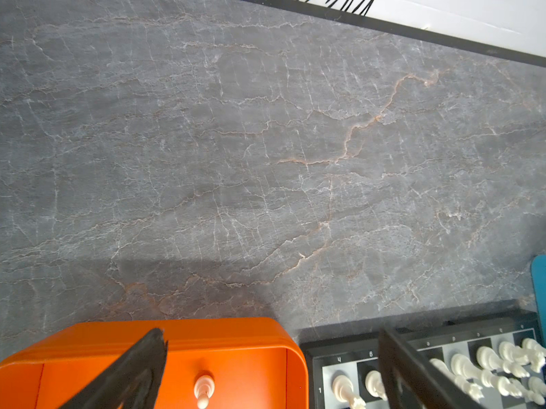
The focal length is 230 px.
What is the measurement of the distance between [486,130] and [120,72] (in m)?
0.440

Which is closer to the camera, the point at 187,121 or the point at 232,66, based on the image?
the point at 187,121

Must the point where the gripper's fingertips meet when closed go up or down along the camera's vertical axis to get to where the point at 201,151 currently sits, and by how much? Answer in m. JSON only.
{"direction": "up", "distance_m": 0.099}

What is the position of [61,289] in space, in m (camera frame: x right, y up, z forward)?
(-0.163, -0.061, 0.176)

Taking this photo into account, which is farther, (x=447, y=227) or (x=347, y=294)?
(x=447, y=227)

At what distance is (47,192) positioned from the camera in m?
0.185

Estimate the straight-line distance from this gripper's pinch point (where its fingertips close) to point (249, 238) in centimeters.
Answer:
12.5

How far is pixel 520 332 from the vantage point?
245 mm

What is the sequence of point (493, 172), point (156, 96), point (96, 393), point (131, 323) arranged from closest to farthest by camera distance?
point (96, 393)
point (131, 323)
point (156, 96)
point (493, 172)

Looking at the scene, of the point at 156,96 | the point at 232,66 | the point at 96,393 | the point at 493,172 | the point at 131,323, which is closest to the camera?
the point at 96,393

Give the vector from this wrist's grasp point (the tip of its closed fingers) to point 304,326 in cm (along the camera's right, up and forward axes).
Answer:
(3.0, -5.4, 11.9)

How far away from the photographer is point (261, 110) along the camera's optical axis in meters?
0.240

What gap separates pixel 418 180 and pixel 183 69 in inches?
11.06

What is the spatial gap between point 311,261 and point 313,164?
0.094 metres

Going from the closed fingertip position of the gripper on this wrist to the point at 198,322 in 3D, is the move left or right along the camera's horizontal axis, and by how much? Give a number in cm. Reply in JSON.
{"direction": "left", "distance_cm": 5.9}

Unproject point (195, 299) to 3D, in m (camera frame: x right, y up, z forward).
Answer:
(-0.067, -0.076, 0.195)

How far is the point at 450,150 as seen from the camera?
289 mm

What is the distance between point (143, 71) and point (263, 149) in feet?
0.431

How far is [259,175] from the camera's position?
227mm

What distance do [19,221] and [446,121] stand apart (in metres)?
0.451

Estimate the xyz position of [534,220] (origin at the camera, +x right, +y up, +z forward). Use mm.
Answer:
(344, -19, 301)

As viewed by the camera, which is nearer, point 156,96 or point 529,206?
point 156,96

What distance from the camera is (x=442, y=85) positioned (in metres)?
0.305

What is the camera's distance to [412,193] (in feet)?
0.870

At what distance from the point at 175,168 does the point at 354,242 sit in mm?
188

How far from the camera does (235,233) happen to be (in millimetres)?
212

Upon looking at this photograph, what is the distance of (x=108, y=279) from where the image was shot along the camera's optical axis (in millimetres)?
184
